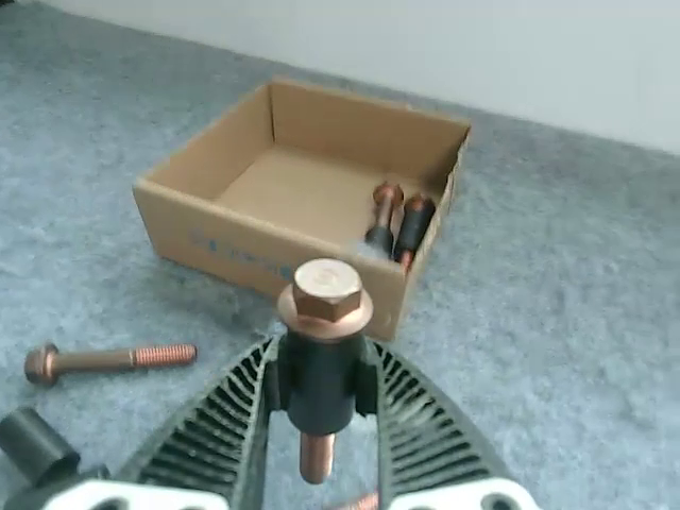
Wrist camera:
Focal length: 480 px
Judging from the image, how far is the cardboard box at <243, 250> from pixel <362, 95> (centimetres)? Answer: 26.4 cm or so.
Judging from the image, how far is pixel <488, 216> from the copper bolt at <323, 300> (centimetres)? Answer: 25.0 cm or so.
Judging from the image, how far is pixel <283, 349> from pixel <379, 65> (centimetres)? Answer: 40.0 cm or so.
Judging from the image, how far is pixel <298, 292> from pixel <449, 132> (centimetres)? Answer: 24.6 cm or so.
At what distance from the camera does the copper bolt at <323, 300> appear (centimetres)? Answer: It's roughly 10.0 cm from the lens.
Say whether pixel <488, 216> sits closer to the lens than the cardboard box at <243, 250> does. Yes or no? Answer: No
